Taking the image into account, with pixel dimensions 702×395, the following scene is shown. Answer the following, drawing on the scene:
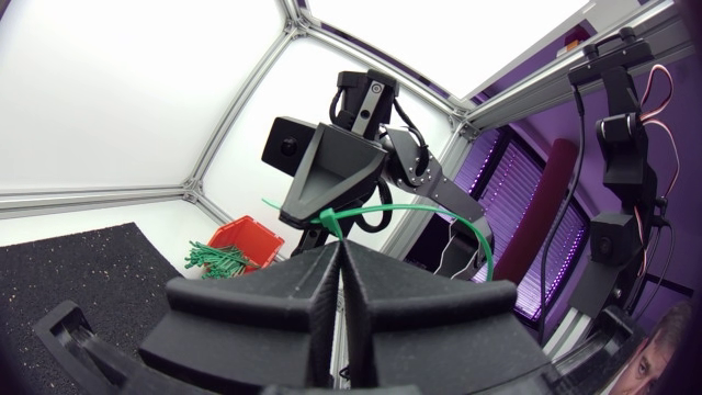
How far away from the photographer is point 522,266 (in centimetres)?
171.2

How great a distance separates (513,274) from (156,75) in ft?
8.631

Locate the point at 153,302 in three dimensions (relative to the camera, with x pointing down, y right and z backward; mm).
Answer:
(219, -335, -310)

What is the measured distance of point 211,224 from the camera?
754 mm

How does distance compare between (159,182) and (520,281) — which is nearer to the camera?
(159,182)

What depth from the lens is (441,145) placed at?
795 mm

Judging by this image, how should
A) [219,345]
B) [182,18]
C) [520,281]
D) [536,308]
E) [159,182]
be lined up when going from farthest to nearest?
[536,308]
[520,281]
[159,182]
[182,18]
[219,345]

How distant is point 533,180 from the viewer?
2.343 metres

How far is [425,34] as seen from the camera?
53.2cm

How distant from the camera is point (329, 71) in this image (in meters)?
0.809

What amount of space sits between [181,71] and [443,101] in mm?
797

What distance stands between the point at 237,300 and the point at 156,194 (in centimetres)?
79.2

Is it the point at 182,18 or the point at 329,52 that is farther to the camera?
the point at 329,52

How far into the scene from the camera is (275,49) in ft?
2.597

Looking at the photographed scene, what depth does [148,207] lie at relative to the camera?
564 millimetres

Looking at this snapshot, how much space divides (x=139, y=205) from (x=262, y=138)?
46.7 centimetres

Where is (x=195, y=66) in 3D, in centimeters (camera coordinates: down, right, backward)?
(-30.6, -39.2, -54.2)

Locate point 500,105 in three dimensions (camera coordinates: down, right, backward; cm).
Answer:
(-19.0, 41.4, -52.9)

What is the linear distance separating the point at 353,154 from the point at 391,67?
730 mm

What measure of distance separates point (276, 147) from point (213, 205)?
73.6 cm

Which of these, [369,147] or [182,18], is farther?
[182,18]

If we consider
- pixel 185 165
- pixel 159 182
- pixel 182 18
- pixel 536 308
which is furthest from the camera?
pixel 536 308

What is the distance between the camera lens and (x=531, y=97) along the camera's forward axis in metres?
0.411
